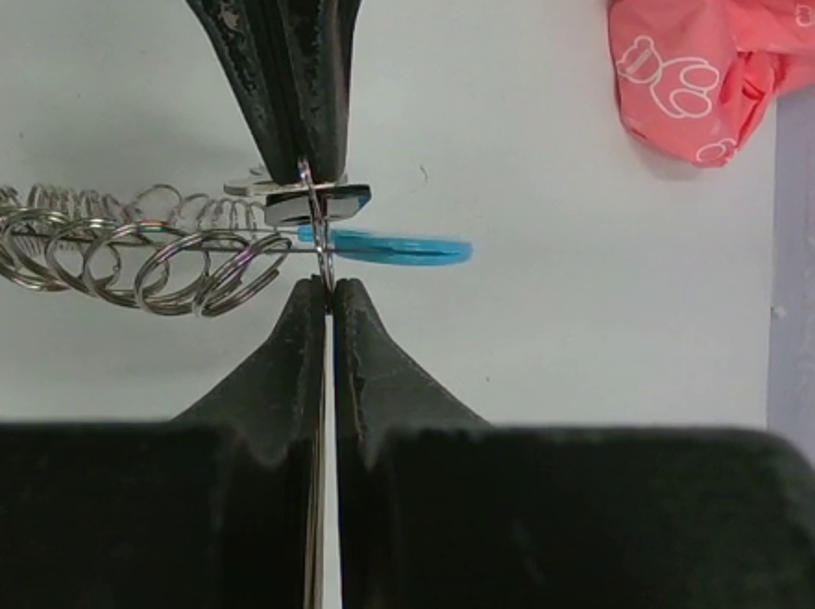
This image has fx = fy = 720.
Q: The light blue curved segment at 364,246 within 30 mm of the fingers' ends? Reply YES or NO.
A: YES
